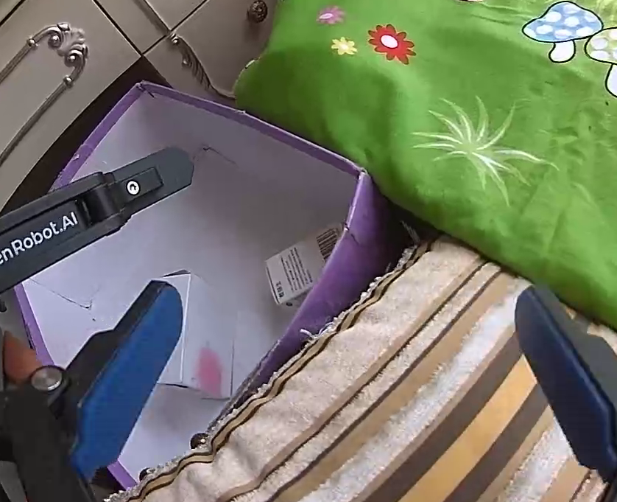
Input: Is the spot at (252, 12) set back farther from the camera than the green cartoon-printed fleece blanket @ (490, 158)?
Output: Yes
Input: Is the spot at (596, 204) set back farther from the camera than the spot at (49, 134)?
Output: No
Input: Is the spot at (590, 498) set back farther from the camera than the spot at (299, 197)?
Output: No
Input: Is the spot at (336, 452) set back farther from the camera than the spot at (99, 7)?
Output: No
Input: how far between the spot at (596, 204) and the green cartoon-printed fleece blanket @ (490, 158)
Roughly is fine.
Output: ~6 cm
